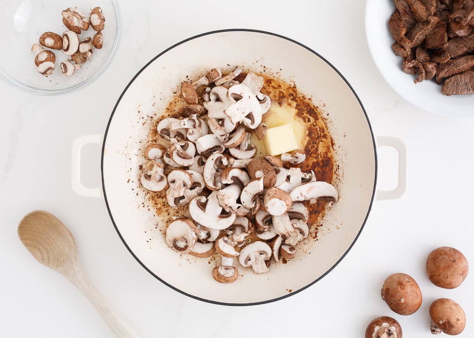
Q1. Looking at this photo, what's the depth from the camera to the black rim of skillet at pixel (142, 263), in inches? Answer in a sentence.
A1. Relative to the camera, the black rim of skillet at pixel (142, 263) sits at a depth of 17.8 in.

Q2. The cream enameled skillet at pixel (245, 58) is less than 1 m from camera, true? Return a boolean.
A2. true

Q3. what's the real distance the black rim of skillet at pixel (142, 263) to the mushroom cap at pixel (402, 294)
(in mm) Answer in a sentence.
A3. Going straight from the black rim of skillet at pixel (142, 263) to the mushroom cap at pixel (402, 294) covers 289 mm.

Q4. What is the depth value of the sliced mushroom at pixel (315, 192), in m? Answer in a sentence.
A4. The camera is separated from the sliced mushroom at pixel (315, 192) by 0.473 m.

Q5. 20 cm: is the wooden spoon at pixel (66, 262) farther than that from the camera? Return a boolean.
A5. true

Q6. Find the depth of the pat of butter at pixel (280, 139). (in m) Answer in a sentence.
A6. Measured from the camera, the pat of butter at pixel (280, 139) is 0.468 m away.

